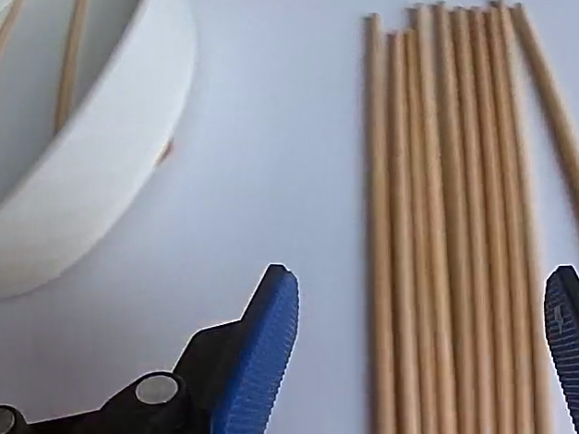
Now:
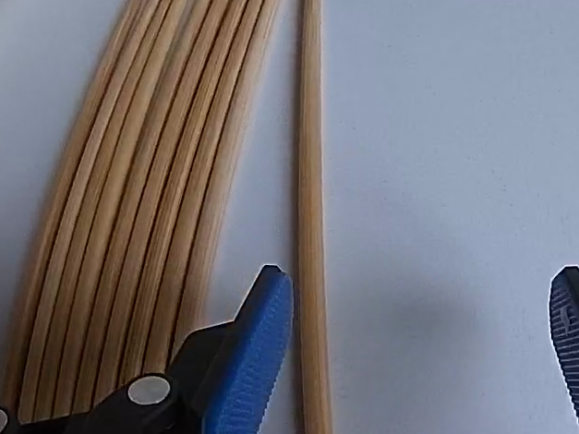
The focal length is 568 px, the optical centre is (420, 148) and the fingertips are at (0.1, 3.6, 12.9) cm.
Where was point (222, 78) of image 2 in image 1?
[501, 144]
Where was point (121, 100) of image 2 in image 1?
[411, 171]
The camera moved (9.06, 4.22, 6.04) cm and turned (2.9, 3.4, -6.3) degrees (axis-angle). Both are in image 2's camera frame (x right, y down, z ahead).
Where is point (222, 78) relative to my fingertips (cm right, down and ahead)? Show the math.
In image 1: (501, 144)
Lens distortion: small
Corrected for the turn = (501, 144) rotated by (-2.9, -3.4, 6.3) degrees = (465, 180)
Shift in x = 465 - 222 = 243 px
Pixels from centre = 465 - 420 = 45 px
Depth = (focal length * move right - pixels from centre * move ahead) / shift = (568 * 9.06 - 45 * 6.04) / 243 = (5146.08 - 271.8) / 243 = 4874.28 / 243 = 20.1 cm
Right of the camera ≈ -7.4 cm
Down from the camera ≈ -2.6 cm
Offset = (right, down, depth) - fingertips = (-7.4, -2.6, 20.1) - (0.1, 3.6, 12.9) = (-7.5, -6.2, 7.2) cm
Between the fingers? no
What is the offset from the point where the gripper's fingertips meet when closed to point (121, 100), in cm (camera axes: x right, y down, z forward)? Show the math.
In image 1: (411, 171)
Lens distortion: too large to triangulate
Estimated depth ≈ 19.1 cm
Right of the camera ≈ -11.2 cm
Down from the camera ≈ -1.8 cm
Offset = (right, down, depth) - fingertips = (-11.2, -1.8, 19.1) - (0.1, 3.6, 12.9) = (-11.3, -5.4, 6.2) cm
Between the fingers? no
